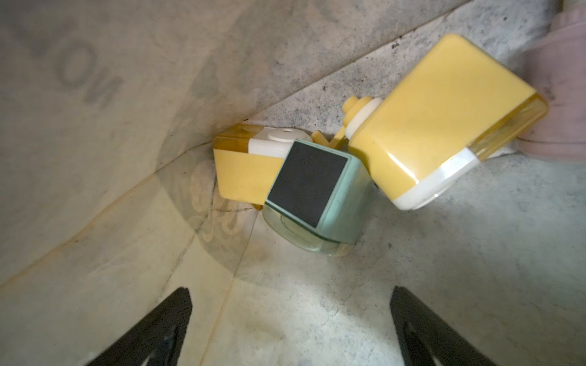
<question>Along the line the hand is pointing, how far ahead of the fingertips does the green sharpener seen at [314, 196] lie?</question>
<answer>46 mm.</answer>
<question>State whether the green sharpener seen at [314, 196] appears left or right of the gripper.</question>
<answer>Right.</answer>
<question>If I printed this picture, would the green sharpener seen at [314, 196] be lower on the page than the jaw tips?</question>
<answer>No.</answer>
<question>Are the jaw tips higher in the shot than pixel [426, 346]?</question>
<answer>Yes.</answer>
